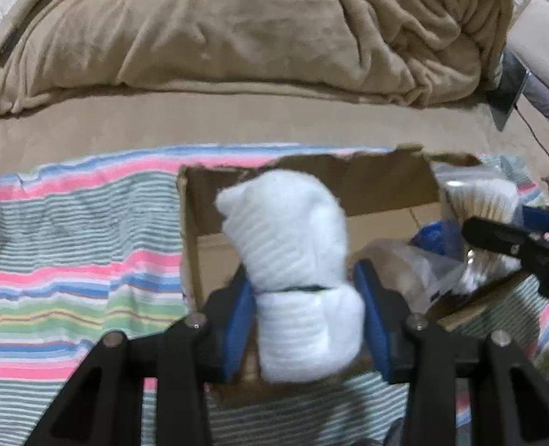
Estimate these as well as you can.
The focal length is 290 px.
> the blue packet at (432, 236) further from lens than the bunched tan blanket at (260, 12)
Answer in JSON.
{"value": false}
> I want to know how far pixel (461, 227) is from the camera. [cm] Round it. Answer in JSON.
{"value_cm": 15}
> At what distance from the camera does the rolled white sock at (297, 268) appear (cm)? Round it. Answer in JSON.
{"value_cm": 10}
